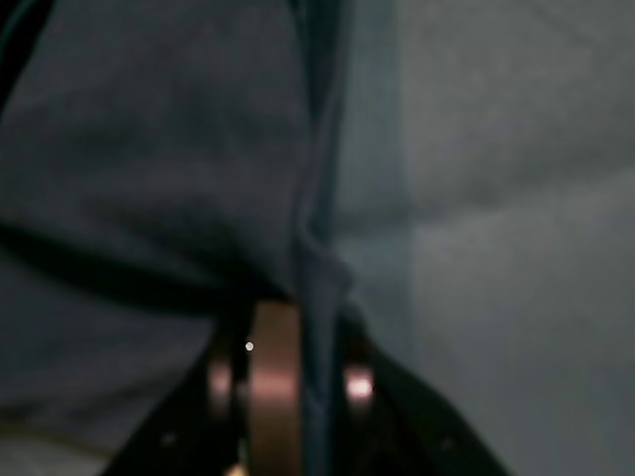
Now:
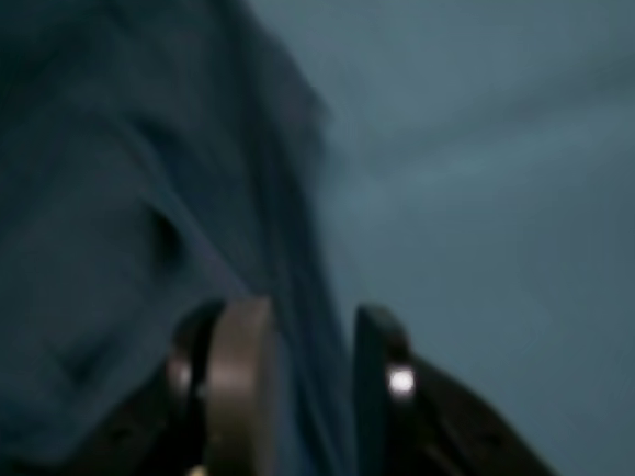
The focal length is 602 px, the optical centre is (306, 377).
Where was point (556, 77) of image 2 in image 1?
out of view
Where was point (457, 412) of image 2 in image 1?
on the gripper
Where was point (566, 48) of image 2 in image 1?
out of view
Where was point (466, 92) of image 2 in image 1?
[633, 13]
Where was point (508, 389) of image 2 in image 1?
out of view
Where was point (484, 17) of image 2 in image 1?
out of view
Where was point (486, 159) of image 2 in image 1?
out of view
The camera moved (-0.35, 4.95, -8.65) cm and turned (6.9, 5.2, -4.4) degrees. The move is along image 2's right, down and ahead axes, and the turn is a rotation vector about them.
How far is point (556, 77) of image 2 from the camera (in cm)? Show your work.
In image 1: out of view, so can't triangulate
Estimated depth ≈ 18.7 cm
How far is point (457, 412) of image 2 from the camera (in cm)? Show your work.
In image 1: it moves with the camera, so can't triangulate
Estimated depth ≈ 8.3 cm
